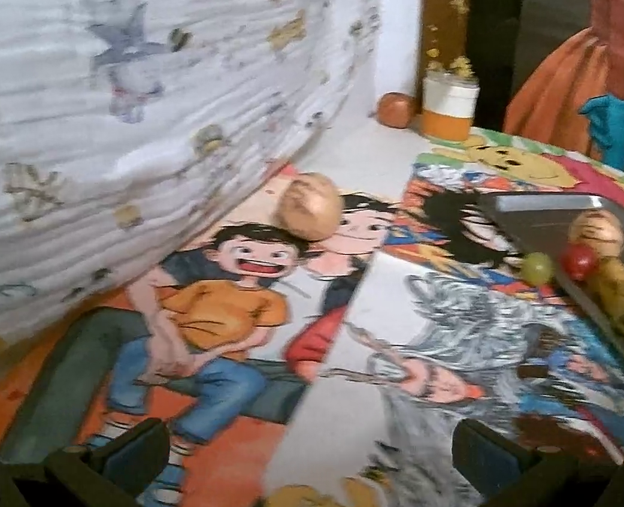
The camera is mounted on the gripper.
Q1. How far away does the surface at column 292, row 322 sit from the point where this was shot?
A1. ~26.1 cm

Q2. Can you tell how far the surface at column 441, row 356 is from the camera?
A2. ~23.7 cm

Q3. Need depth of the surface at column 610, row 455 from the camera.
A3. ~16.5 cm

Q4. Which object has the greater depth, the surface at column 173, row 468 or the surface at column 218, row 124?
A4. The surface at column 218, row 124

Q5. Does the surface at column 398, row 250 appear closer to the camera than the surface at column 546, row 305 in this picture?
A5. Nope

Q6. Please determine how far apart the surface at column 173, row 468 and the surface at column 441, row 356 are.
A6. ~15.4 cm

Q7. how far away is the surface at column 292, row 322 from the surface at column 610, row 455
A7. ~19.4 cm

